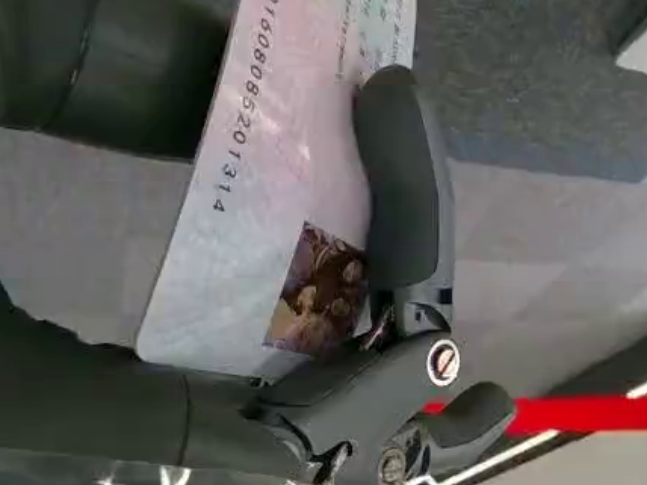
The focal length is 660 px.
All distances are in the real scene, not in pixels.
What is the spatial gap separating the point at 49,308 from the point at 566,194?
1.683 meters

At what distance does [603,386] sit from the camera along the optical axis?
354.8cm

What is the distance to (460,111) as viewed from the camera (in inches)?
60.22

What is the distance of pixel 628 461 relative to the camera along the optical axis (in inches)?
129.06

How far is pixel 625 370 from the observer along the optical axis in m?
3.383

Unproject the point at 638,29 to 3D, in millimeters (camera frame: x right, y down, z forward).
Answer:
(657, -445, 1289)

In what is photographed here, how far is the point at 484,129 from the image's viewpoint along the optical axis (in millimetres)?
1599

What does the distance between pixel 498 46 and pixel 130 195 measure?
98.4cm

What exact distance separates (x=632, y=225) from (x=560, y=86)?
2.875ft

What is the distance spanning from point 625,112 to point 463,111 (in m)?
0.427

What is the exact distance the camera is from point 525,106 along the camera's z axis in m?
1.529

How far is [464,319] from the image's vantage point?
2.739m

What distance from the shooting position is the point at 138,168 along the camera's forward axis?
1639 millimetres

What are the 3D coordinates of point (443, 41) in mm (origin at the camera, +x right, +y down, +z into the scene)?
(251, -418, 1334)
